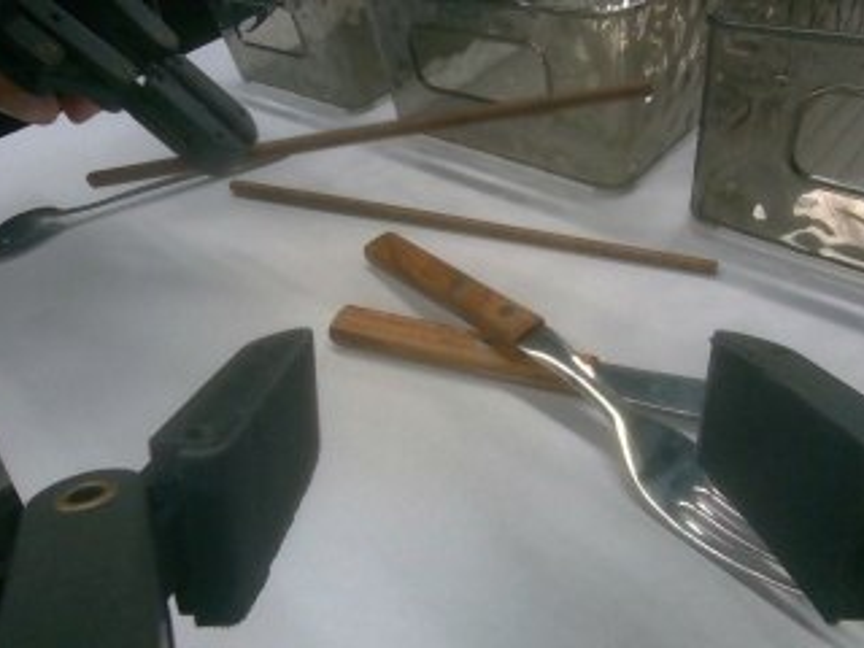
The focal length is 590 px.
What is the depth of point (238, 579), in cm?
6.8
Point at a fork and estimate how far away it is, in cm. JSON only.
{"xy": [692, 508], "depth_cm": 15.4}
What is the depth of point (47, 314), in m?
0.274
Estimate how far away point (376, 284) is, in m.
0.244
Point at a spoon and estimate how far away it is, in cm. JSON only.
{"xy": [36, 222], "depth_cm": 33.5}
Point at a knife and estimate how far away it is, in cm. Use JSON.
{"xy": [365, 330], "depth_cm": 21.1}
